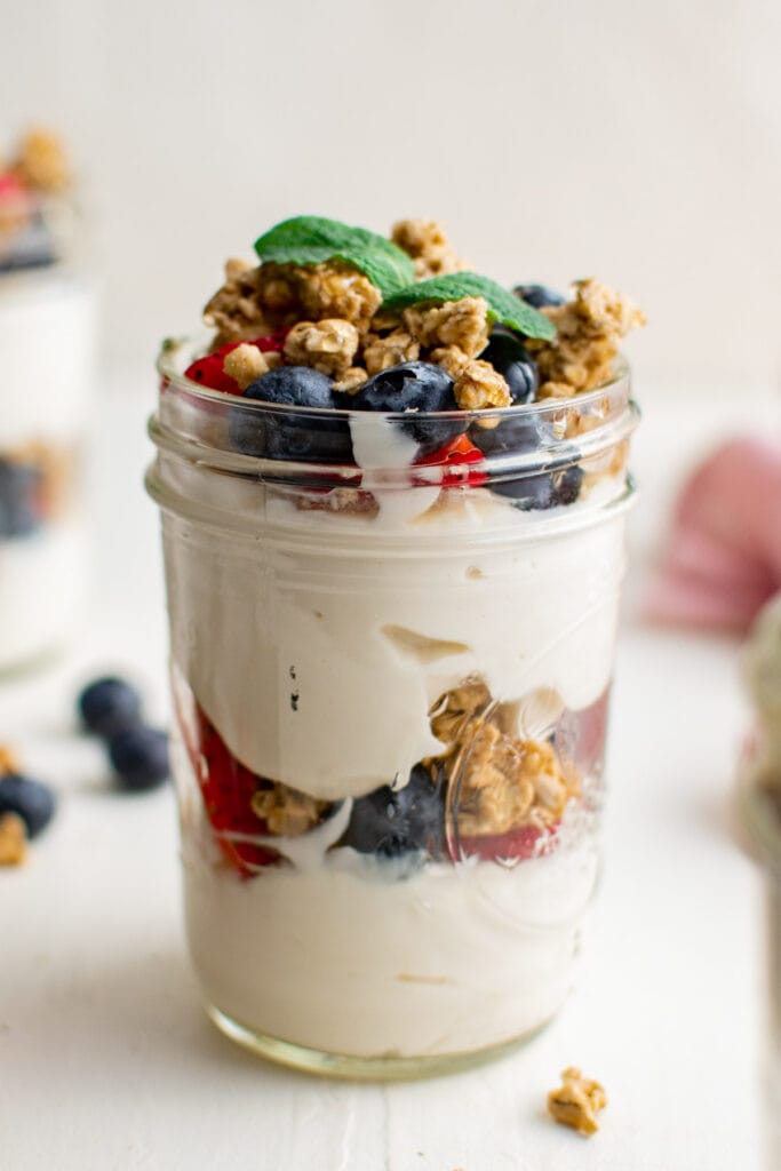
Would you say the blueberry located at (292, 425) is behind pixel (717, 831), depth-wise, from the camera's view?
nope

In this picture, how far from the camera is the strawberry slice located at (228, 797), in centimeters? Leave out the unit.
35.6

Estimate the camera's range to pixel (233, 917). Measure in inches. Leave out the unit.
14.3

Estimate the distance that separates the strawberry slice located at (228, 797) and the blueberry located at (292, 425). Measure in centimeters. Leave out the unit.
6.6

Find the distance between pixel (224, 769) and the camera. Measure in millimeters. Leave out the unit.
355

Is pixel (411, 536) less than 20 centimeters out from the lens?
nope

